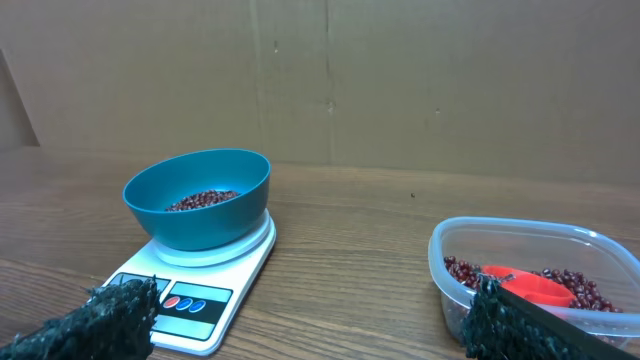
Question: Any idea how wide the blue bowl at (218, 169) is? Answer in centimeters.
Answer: 13.6 centimeters

